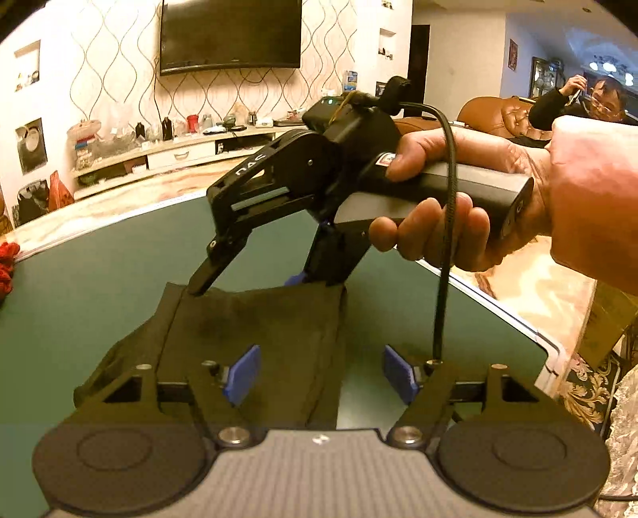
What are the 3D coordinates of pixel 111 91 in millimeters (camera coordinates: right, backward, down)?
(-1610, -1489, -1397)

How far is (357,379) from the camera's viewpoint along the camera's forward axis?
0.694 feet

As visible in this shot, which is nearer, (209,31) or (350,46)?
(209,31)

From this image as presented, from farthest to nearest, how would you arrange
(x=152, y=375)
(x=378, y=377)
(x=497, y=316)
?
(x=497, y=316) > (x=378, y=377) > (x=152, y=375)

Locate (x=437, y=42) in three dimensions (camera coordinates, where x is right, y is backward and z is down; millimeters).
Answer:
(1684, -3052, -3362)

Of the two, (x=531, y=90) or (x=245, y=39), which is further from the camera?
(x=531, y=90)

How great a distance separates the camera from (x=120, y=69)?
1.428 m

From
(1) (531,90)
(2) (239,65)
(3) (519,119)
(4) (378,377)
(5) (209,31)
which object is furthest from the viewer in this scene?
(1) (531,90)

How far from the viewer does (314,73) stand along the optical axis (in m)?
2.377

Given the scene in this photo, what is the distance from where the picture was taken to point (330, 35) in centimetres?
222.1

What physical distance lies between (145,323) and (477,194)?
0.934 feet

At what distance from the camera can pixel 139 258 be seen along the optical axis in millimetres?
342

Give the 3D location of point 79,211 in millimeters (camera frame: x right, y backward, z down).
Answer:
(-588, -523, -151)

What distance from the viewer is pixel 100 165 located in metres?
1.556

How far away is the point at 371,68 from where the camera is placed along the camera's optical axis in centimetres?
266.0

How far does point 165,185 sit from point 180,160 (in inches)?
60.90

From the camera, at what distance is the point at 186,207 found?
486 mm

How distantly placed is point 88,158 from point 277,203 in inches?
90.50

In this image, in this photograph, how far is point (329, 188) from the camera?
0.632ft

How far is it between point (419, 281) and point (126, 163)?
88.10 inches

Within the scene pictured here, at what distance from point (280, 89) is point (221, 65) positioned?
664 millimetres

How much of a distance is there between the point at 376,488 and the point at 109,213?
670 mm

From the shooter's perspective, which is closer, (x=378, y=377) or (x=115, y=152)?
(x=378, y=377)
